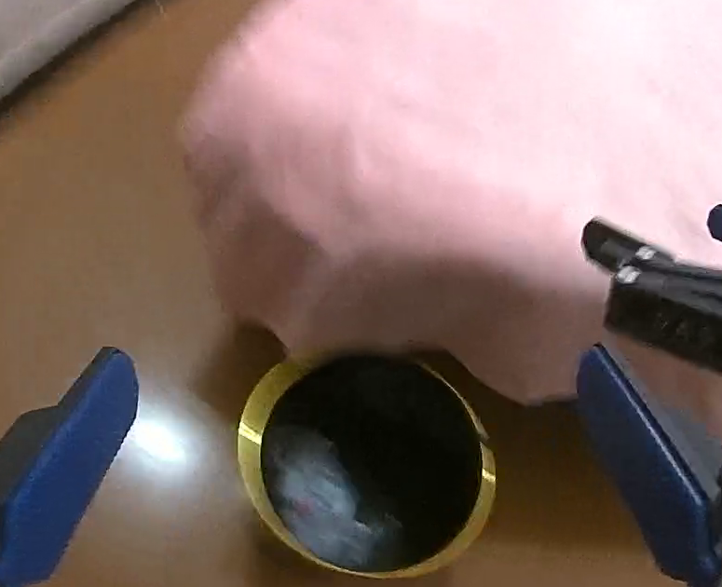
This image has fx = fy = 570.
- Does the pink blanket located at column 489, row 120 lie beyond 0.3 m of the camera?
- yes
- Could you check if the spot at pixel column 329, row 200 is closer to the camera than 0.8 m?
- yes
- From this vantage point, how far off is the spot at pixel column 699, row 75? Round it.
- 0.94 m
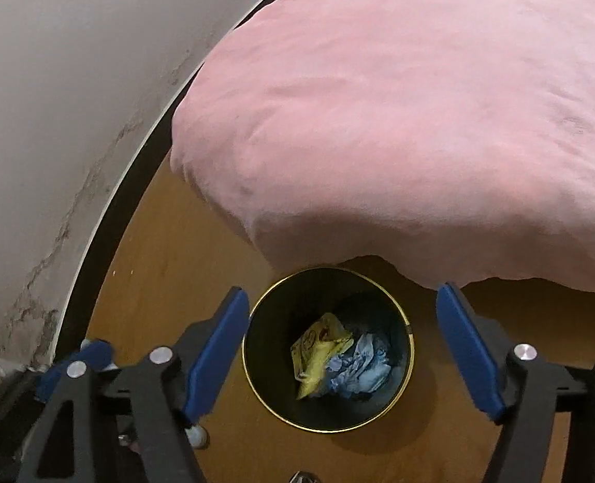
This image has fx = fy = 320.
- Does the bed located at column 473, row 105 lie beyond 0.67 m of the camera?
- no
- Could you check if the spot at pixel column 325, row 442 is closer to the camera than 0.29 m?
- no
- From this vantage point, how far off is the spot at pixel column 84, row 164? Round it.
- 0.79 m
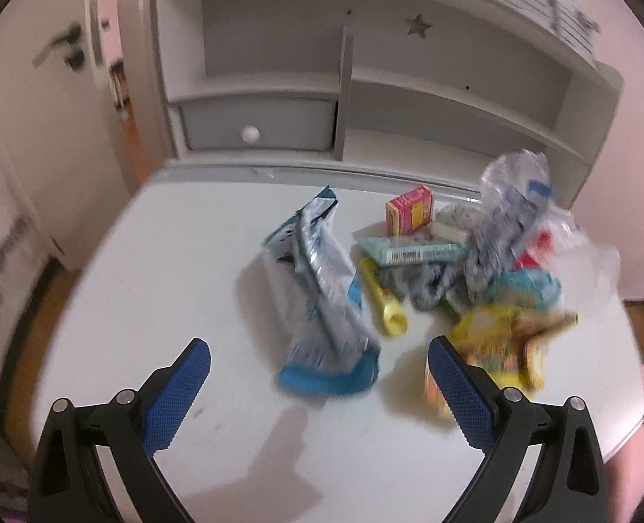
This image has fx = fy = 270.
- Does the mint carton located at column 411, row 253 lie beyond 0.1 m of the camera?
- yes
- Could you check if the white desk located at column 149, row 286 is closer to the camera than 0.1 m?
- no
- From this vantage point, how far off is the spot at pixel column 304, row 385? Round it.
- 0.16 m
